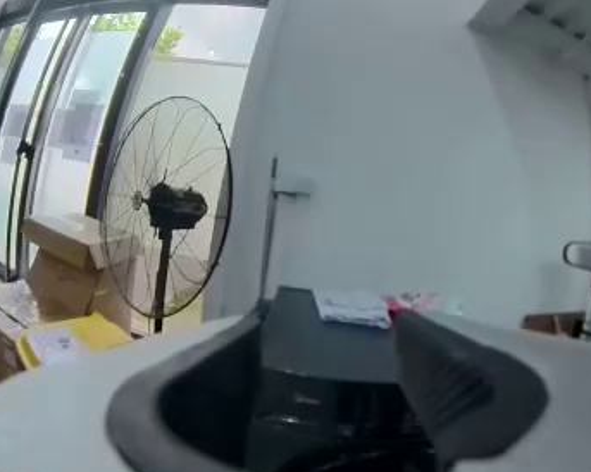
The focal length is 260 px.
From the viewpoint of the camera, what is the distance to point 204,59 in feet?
4.583

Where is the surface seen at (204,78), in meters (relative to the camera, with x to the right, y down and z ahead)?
(-0.594, -0.960, 1.403)

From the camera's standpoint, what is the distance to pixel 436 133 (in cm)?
109.4

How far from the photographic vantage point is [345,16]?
3.396ft

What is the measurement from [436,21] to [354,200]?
45.22 inches

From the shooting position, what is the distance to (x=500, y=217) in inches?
44.48

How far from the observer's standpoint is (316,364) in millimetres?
473

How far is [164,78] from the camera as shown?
4.653 ft

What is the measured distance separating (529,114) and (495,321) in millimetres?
1209

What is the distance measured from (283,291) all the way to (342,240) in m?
0.421

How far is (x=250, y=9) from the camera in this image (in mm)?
1349

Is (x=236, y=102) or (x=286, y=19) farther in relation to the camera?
(x=236, y=102)

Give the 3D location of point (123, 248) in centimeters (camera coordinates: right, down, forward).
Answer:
(-85.3, 8.8, 120.1)

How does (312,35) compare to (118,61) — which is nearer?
(312,35)

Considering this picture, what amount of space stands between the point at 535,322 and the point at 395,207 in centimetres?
117.5

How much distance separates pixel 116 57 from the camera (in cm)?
140.1

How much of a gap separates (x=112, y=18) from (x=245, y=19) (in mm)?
1121

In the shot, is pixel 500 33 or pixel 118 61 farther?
pixel 118 61

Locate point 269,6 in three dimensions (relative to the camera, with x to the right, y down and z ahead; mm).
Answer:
(-165, -1190, 1042)

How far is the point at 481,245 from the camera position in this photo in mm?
1149

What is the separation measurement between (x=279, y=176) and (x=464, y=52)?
123.9cm
